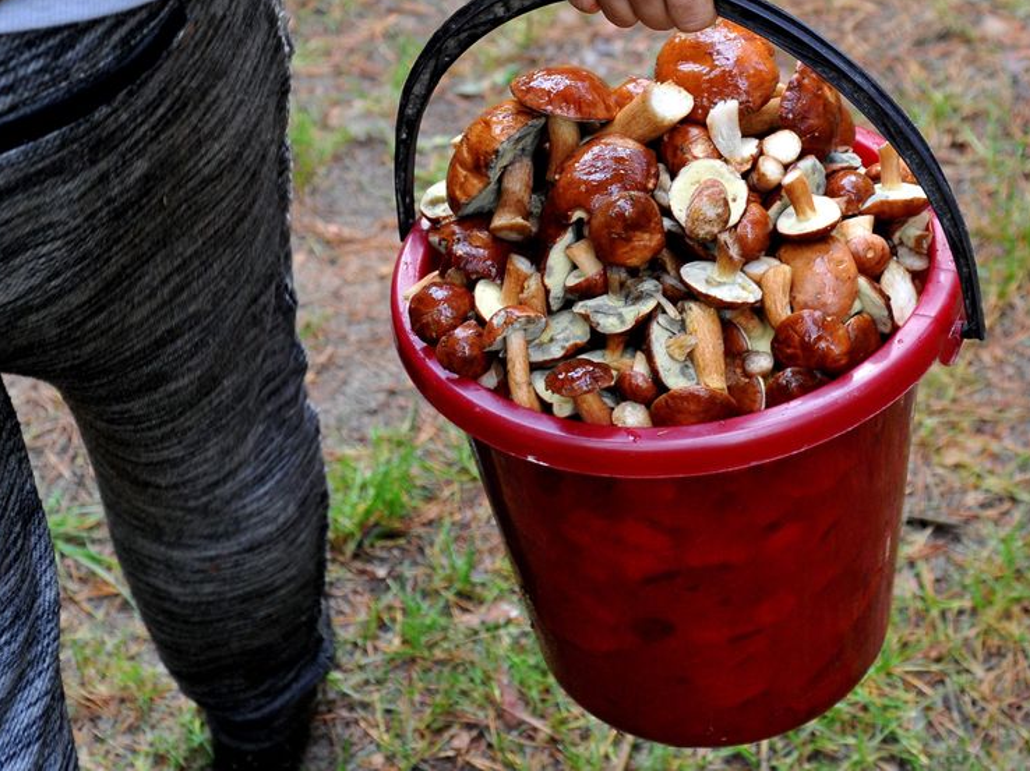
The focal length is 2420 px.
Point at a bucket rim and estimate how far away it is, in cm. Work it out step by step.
Position in the image: (685, 439)
Opposite edges: (434, 407), (953, 359)
Size in pixels = √((953 - 434)² + (407 - 359)²) = 521 px
Actual size ≈ 27.0 cm
Distance from the camera = focal length × actual size / size in pixels = 2420 × 27.0 / 521 = 125.4 cm
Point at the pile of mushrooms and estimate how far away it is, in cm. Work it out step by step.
Position in the image: (666, 239)
Opposite edges: (409, 293), (927, 211)
Size in pixels = √((927 - 409)² + (293 - 211)²) = 524 px
Actual size ≈ 28.2 cm
Distance from the camera = focal length × actual size / size in pixels = 2420 × 28.2 / 524 = 130.2 cm
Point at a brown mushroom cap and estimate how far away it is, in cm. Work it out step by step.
Position in the image: (719, 66)
Opposite edges: (658, 59), (780, 75)
Size in pixels = √((780 - 658)² + (75 - 59)²) = 123 px
Actual size ≈ 7.0 cm
Distance from the camera = focal length × actual size / size in pixels = 2420 × 7.0 / 123 = 137.7 cm
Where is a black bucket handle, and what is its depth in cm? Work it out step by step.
Position in the image: (750, 20)
Opposite edges: (429, 41), (933, 154)
Size in pixels = √((933 - 429)² + (154 - 41)²) = 517 px
Actual size ≈ 27.0 cm
Distance from the camera = focal length × actual size / size in pixels = 2420 × 27.0 / 517 = 126.4 cm
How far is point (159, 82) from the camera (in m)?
1.126
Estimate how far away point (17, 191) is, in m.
1.081
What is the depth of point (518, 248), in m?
1.353
